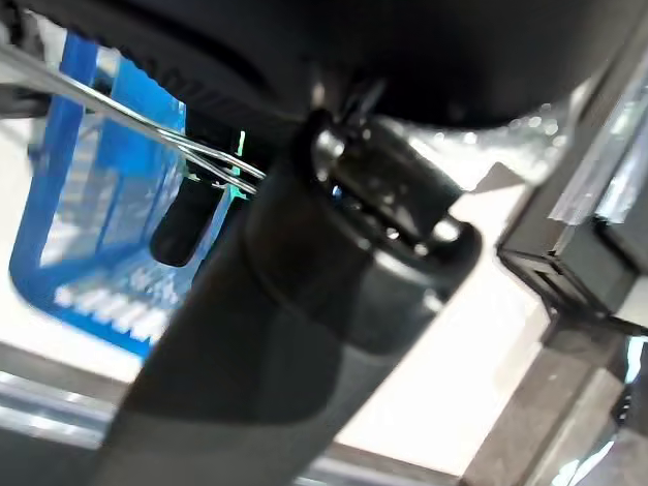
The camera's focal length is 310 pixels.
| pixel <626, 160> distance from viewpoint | 0.54 metres. |
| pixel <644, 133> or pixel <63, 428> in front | Pixel <63, 428>. |
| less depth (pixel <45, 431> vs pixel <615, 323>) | Pixel <45, 431>. |
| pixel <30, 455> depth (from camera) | 0.36 metres. |
